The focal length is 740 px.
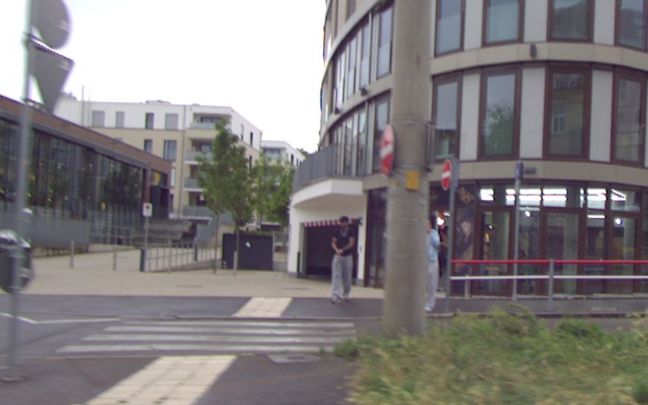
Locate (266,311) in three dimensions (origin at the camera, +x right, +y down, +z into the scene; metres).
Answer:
(-1.13, 2.10, 14.97)

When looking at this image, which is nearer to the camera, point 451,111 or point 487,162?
point 487,162

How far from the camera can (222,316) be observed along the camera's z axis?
14214 mm

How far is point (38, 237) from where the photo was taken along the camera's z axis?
3392 cm

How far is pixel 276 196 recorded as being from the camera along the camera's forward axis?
2073 inches

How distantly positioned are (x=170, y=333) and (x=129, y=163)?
49109 millimetres

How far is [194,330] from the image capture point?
12102 millimetres

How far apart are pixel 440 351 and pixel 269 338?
4393 millimetres

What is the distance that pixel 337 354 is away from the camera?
9109 mm

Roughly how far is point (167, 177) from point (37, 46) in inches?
2400

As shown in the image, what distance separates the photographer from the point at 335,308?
15533 mm

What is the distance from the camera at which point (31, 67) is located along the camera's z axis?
26.3ft

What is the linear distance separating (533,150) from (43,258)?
24215 mm

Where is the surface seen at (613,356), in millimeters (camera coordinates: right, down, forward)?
(2913, 1488, 7176)

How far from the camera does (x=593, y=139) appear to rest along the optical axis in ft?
59.3

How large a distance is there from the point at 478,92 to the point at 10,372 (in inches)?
553

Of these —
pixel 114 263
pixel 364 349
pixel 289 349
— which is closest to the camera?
pixel 364 349

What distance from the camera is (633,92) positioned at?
19.9m

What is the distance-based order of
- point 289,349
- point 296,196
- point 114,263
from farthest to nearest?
point 114,263 → point 296,196 → point 289,349

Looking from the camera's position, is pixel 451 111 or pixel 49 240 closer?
pixel 451 111

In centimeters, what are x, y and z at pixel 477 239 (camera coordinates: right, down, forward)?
(400, 92, 1889)

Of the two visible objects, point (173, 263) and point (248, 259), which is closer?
point (173, 263)

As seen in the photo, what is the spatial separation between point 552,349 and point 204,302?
33.8ft
